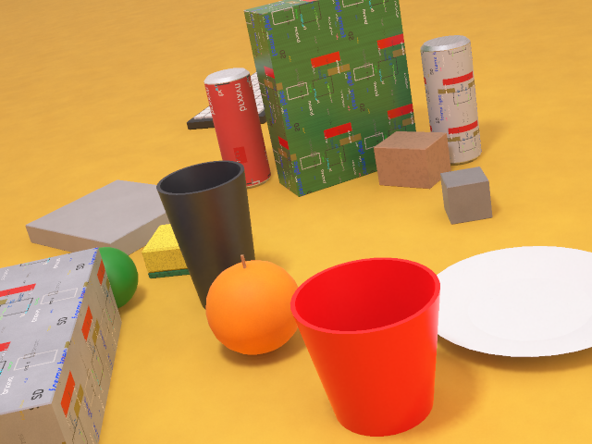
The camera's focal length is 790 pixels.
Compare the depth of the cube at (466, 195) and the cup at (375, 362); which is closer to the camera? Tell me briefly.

The cup, by the look of it.

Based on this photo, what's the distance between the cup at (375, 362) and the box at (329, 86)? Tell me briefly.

458 millimetres or so.

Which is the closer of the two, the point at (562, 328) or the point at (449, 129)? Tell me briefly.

Should be the point at (562, 328).

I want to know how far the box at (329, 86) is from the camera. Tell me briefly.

848 millimetres or so.

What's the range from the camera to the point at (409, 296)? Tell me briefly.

The camera is 511 millimetres from the point at (409, 296).

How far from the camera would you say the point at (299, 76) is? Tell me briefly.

About 832 millimetres.

